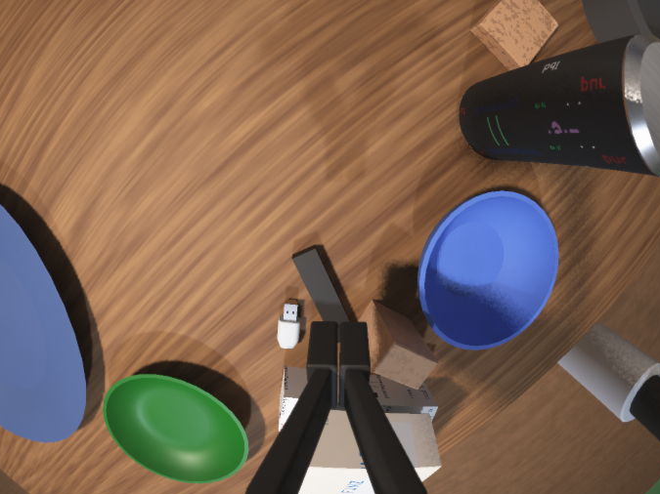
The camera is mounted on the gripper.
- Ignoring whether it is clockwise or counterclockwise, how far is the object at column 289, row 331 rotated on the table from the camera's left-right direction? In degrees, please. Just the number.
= 83
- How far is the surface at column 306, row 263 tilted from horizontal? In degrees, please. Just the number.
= 0
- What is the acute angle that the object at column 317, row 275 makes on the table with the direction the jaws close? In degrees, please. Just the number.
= 66
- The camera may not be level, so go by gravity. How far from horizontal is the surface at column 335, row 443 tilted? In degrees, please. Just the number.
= 71
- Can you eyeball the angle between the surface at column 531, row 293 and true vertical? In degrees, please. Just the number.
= 22
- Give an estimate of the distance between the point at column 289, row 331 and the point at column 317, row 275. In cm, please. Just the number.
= 4
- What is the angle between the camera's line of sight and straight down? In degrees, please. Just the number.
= 15
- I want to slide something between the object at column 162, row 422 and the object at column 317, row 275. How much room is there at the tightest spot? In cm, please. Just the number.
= 9
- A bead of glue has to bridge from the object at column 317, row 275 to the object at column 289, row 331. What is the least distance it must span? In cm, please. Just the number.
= 1
